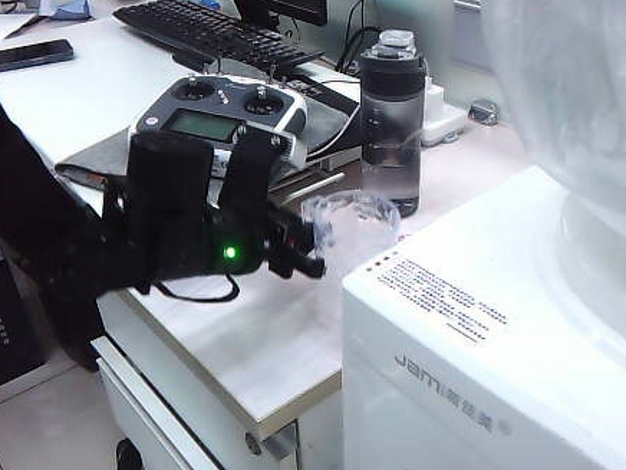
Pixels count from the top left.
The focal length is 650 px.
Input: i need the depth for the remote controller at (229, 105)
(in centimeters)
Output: 75.1
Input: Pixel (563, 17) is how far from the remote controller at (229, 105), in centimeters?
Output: 55.8
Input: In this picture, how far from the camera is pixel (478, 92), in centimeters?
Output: 99.2
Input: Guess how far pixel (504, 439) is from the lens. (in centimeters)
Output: 27.6
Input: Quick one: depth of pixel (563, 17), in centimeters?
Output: 22.9
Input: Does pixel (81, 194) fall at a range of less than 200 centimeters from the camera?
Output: yes
